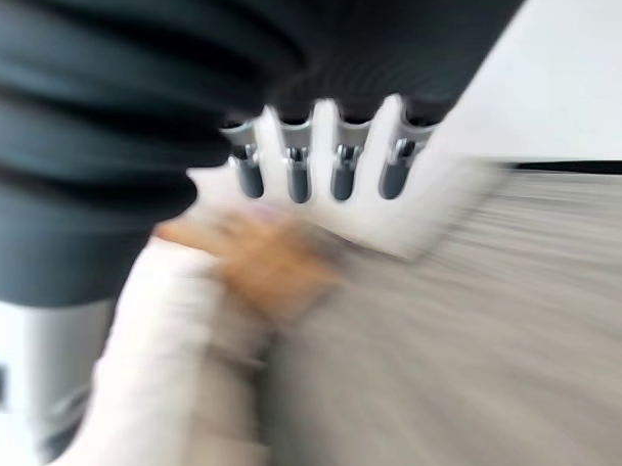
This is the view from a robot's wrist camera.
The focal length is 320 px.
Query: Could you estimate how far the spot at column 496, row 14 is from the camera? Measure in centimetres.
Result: 6.5
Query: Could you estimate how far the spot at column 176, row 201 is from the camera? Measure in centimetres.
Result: 7.7
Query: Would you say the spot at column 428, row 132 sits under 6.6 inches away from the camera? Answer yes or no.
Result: yes
